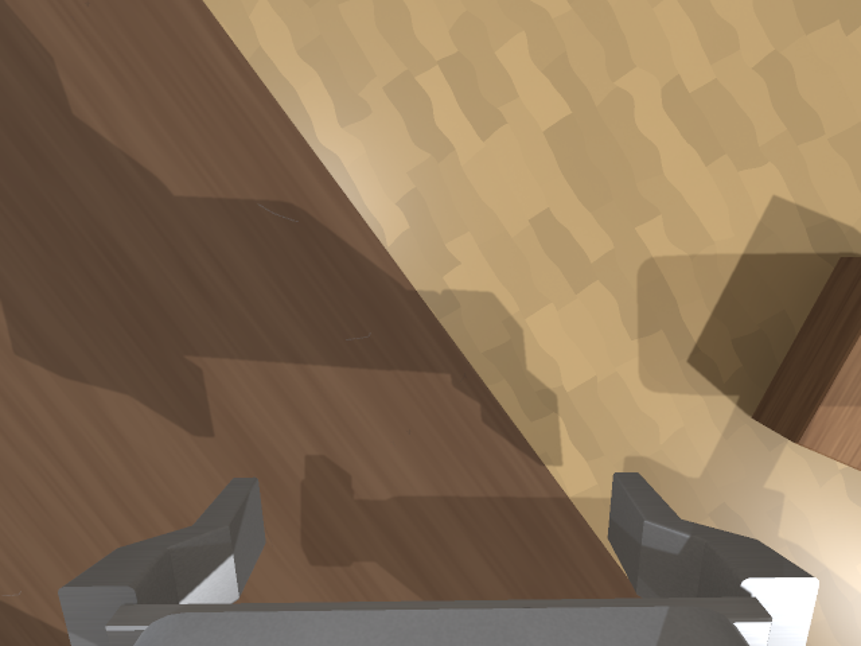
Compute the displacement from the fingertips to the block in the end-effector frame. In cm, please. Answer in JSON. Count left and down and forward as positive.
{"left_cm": -10.6, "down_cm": -4.1, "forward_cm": 0.2}

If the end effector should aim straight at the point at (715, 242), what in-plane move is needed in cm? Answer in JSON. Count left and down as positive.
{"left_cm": -8.5, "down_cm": -7.5}

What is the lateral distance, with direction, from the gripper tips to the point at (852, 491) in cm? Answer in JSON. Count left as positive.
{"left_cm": -13.2}

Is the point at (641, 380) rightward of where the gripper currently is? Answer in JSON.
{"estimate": true}

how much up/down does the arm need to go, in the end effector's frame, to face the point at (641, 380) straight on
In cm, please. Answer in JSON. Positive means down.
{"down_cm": -3.1}

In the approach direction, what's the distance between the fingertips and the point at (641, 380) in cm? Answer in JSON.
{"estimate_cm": 2.3}

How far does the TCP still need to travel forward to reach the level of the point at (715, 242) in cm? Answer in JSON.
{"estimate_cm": 2.6}

